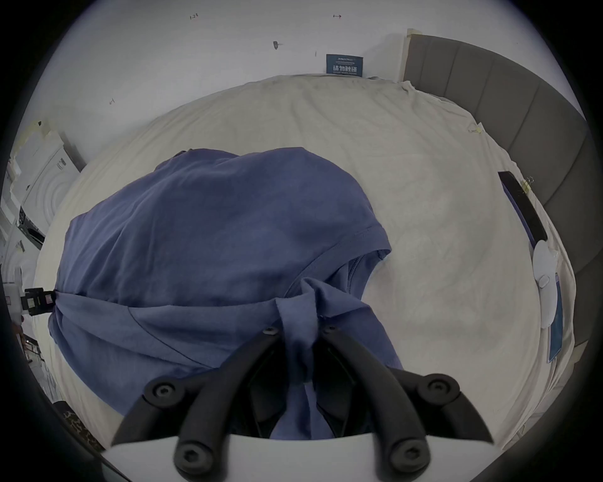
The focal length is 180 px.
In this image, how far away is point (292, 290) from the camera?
118 millimetres

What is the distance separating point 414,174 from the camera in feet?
0.59

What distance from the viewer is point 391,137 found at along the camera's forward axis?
0.713ft

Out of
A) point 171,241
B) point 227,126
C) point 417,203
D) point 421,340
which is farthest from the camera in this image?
point 227,126

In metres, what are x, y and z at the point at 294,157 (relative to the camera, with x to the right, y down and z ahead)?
(-0.007, -0.080, 0.156)

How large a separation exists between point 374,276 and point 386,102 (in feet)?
1.37

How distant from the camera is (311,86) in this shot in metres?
0.40

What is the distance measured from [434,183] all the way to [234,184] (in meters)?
0.22

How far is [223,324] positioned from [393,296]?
126mm

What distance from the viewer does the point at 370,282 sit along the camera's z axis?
127 millimetres

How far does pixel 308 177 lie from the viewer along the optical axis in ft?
0.48

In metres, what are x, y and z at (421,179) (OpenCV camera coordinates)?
(0.143, -0.074, 0.174)

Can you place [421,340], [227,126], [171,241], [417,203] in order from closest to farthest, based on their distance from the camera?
[421,340]
[171,241]
[417,203]
[227,126]

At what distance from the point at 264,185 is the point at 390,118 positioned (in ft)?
0.94

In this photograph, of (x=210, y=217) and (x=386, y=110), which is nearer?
(x=210, y=217)

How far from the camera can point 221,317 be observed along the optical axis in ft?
0.36

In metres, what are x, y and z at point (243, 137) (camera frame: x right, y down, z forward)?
(-0.090, -0.161, 0.236)

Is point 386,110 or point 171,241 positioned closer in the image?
point 171,241

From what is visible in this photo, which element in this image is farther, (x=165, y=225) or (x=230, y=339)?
(x=165, y=225)

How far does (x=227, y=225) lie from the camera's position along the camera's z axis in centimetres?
14.0

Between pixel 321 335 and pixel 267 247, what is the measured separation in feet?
0.24

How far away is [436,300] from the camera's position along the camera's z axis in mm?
115

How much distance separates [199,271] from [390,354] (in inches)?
6.04
